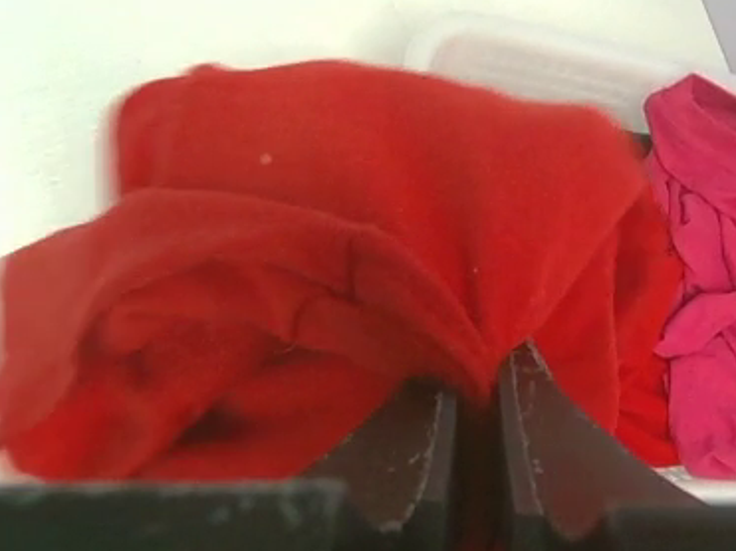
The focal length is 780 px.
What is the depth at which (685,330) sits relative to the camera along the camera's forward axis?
0.45 metres

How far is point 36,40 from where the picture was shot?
1.445 feet

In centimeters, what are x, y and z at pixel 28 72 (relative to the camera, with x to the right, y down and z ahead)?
(-18.0, -10.9, 43.8)

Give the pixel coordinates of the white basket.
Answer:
(562, 46)

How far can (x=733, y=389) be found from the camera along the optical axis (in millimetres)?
458

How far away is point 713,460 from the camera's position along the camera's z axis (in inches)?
17.75

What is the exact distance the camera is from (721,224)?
45.8cm

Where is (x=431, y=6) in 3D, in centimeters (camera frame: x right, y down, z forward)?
(4.3, -18.0, 51.8)

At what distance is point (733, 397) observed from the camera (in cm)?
45.6

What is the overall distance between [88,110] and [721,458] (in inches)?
16.52

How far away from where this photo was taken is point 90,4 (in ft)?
1.48

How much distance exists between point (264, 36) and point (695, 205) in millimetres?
282

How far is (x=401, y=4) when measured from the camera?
0.51 m
